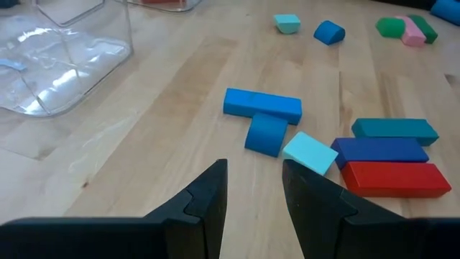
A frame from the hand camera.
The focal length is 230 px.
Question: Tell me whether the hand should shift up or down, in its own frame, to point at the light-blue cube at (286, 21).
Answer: In the gripper's frame, pointing straight at the light-blue cube at (286, 21) requires the gripper to move up.

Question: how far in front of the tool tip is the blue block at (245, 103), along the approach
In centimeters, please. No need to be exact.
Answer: Close to 12 cm.

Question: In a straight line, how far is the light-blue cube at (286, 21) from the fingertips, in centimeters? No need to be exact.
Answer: Looks like 31 cm.

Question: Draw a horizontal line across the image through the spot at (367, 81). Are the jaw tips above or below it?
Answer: In the image, the jaw tips are below the spot at (367, 81).

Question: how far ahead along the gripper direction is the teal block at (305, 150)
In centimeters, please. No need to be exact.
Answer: 7 cm from the fingertips.

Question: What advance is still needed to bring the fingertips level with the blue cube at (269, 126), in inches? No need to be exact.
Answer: Still 4 in.

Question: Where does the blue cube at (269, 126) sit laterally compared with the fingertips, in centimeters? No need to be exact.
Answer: Approximately 2 cm right.

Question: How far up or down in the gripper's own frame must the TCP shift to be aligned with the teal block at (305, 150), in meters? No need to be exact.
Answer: The TCP, moving up or down in the tool frame to center on the teal block at (305, 150), needs to go 0.02 m down.

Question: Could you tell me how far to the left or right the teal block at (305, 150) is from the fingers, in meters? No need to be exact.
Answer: Roughly 0.05 m right for the teal block at (305, 150).

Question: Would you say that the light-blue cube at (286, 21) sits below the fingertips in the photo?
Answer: No.

